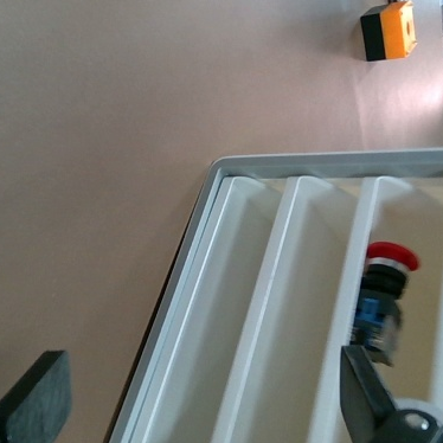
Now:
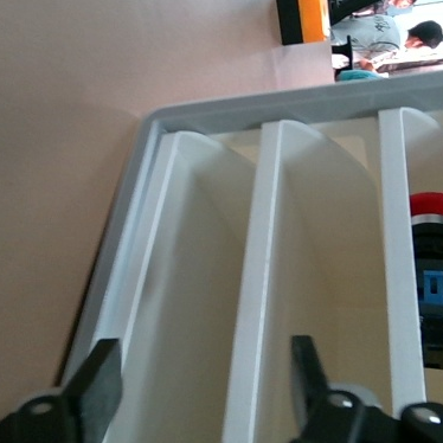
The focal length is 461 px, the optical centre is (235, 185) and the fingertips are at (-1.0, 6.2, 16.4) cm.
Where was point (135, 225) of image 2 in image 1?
[196, 249]
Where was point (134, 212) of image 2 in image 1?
[199, 235]
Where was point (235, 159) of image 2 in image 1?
[275, 194]
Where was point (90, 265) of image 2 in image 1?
[163, 286]
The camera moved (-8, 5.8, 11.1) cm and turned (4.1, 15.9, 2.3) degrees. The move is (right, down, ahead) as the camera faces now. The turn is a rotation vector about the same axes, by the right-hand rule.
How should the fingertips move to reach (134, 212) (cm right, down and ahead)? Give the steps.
Same point in image 1: (199, 235)
Lens distortion: small
With the camera's turn undone = (199, 235) rotated by (-4.1, -15.9, -2.3) degrees = (66, 277)
Shift in x = 66 - 134 = -68 px
Pixels from centre = 66 - 235 = -169 px
Depth = (focal length * move right - pixels from centre * move ahead) / shift = (461 * (-8) - (-169) * 11.1) / (-68) = (-3688 - (-1875.9)) / (-68) = -1812.1 / (-68) = 26.6 cm
Right of the camera = (x - centre x) * depth / focal length = (134 - 235) * 26.6 / 461 = -5.8 cm
Down from the camera = (y - centre y) * depth / focal length = (212 - 185) * 26.6 / 461 = 1.6 cm
From the fingertips = (right, down, depth) - fingertips = (-5.8, 1.6, 26.6) - (-1.0, 6.2, 16.4) = (-4.8, -4.6, 10.2) cm
Between the fingers? no
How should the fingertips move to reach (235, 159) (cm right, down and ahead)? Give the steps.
Same point in image 1: (275, 194)
Lens distortion: small
With the camera's turn undone = (275, 194) rotated by (-4.1, -15.9, -2.3) degrees = (147, 229)
Shift in x = 147 - 235 = -88 px
Pixels from centre = 147 - 235 = -88 px
Depth = (focal length * move right - pixels from centre * move ahead) / shift = (461 * (-8) - (-88) * 11.1) / (-88) = (-3688 - (-976.8)) / (-88) = -2711.2 / (-88) = 30.8 cm
Right of the camera = (x - centre x) * depth / focal length = (235 - 235) * 30.8 / 461 = 0.0 cm
Down from the camera = (y - centre y) * depth / focal length = (159 - 185) * 30.8 / 461 = -1.7 cm
From the fingertips = (right, down, depth) - fingertips = (0.0, -1.7, 30.8) - (-1.0, 6.2, 16.4) = (1.0, -7.9, 14.4) cm
Between the fingers? no
